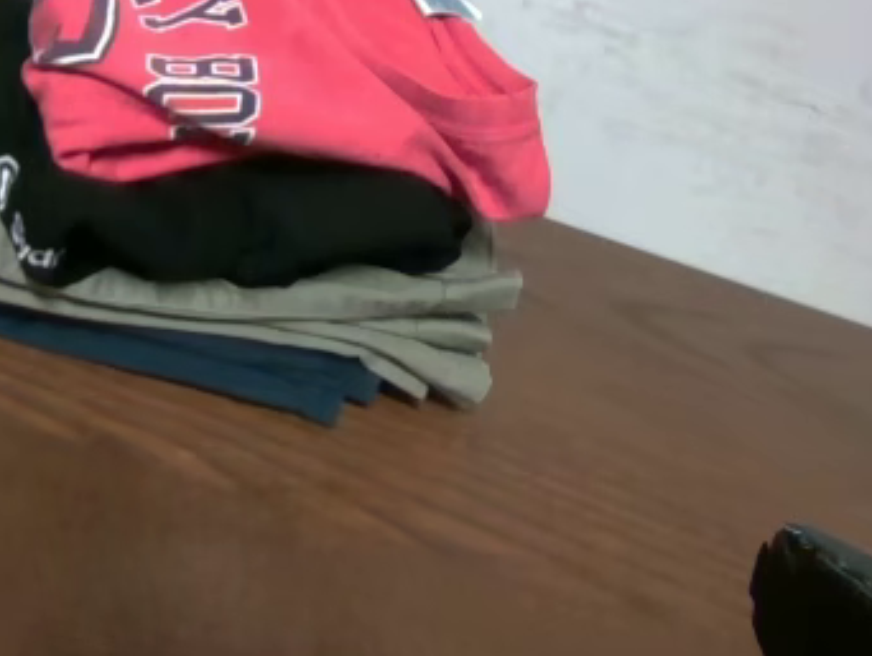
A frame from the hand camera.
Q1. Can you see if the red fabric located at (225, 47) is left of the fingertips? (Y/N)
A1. Y.

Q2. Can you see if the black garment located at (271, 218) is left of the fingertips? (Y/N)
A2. Y.

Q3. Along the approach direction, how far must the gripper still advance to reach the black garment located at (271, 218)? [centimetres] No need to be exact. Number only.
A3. 25

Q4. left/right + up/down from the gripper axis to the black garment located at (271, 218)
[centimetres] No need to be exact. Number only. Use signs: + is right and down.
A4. (-4, 5)

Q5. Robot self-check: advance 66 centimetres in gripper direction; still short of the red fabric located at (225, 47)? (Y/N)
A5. N.

